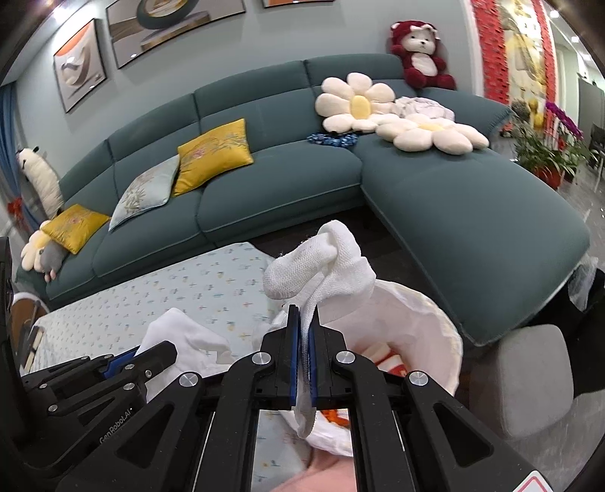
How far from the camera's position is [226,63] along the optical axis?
106.5cm

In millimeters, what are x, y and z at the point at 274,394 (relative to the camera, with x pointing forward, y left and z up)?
(67, 10, -46)

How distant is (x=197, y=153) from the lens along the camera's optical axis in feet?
3.247

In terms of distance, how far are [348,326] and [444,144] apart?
0.724 m

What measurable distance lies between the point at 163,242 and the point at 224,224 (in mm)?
284

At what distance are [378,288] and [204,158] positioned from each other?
98.2 cm

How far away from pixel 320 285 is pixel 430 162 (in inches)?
30.63

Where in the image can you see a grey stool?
(529, 375)

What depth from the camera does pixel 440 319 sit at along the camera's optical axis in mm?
274

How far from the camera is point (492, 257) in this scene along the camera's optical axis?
1.294ft

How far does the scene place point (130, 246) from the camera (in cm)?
83.9

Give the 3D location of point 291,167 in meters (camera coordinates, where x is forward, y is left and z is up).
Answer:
(0.893, 0.051, 0.348)

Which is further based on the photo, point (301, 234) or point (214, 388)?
point (301, 234)

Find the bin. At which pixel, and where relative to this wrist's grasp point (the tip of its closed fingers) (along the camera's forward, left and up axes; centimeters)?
[435,333], offset (15.6, -18.7, -7.7)

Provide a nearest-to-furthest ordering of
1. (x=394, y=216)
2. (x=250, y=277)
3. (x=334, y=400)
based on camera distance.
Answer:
1. (x=334, y=400)
2. (x=250, y=277)
3. (x=394, y=216)

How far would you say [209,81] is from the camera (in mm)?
1108

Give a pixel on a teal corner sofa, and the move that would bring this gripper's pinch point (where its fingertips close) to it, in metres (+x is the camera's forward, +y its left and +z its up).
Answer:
(284, 182), offset (0.733, 0.077, 0.311)

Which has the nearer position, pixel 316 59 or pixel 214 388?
pixel 214 388

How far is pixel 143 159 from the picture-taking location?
3.744ft

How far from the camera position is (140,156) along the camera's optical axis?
1.139 metres
